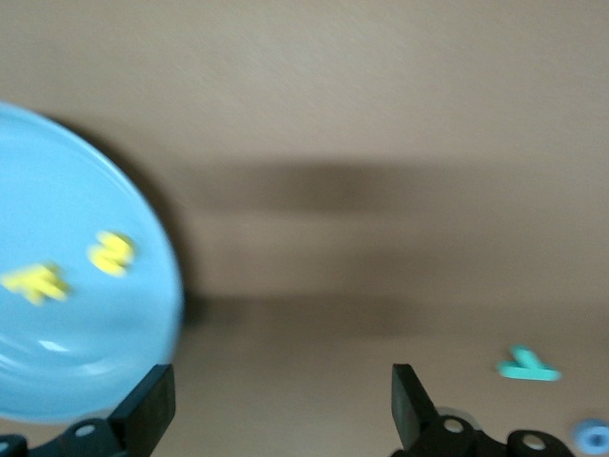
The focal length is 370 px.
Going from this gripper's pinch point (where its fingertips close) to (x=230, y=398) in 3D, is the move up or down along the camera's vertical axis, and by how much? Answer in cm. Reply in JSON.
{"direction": "down", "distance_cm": 5.5}

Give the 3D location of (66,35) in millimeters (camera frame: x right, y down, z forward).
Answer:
(-130, -106, 197)

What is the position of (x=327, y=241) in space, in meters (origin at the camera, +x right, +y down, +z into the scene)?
(0.012, 0.005, 0.225)

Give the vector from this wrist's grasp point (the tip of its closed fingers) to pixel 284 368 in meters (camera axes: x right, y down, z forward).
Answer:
(-0.005, 0.031, 0.087)

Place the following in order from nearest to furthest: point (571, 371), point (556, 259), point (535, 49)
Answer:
point (535, 49) < point (556, 259) < point (571, 371)

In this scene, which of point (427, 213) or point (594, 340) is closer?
point (427, 213)

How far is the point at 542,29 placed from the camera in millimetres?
191

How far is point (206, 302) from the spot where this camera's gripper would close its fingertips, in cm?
9.4

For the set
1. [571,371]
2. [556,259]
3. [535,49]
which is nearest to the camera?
[535,49]

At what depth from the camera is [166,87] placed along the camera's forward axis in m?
0.202

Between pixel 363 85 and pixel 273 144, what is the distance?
0.059m

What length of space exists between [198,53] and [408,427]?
20.1cm

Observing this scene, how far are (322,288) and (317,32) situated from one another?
0.146 meters

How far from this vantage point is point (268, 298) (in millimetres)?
237

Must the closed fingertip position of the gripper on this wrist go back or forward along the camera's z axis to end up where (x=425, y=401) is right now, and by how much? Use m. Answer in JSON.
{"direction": "back", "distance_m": 0.046}

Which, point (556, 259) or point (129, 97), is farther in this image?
point (556, 259)

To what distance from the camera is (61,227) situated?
21.8 cm

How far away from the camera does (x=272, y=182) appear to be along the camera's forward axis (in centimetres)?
21.6

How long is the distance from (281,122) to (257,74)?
28 millimetres

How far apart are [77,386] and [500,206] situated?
29.2 centimetres

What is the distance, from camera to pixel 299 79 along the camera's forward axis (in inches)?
7.88

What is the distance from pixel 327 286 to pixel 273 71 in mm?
130

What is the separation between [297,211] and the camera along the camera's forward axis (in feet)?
0.724

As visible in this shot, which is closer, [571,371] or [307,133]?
[307,133]

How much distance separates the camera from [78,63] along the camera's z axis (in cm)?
20.0

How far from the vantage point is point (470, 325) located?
23.9cm

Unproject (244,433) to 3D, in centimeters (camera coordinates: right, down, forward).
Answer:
(-4.6, 14.7, 26.8)
